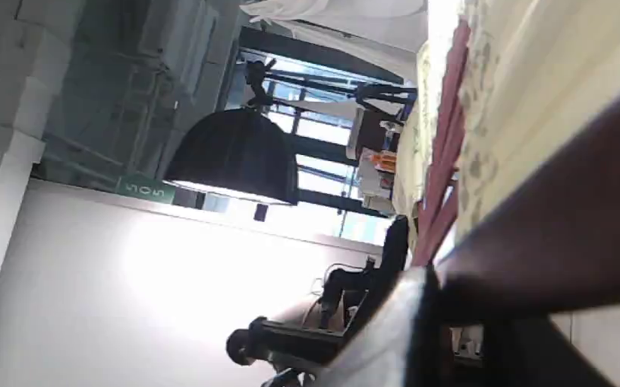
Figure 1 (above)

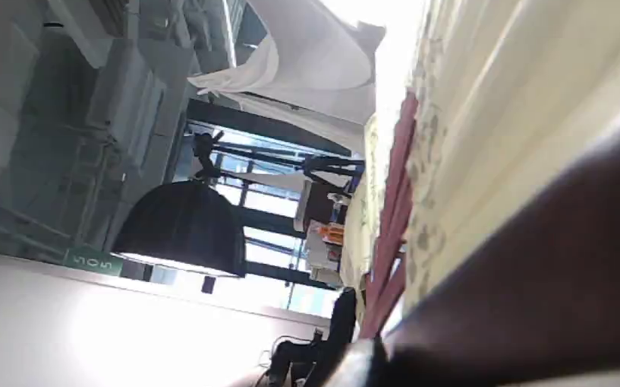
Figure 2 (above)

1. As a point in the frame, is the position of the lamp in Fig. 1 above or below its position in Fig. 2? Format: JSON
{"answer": "above"}
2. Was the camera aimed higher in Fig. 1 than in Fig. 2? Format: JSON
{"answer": "no"}
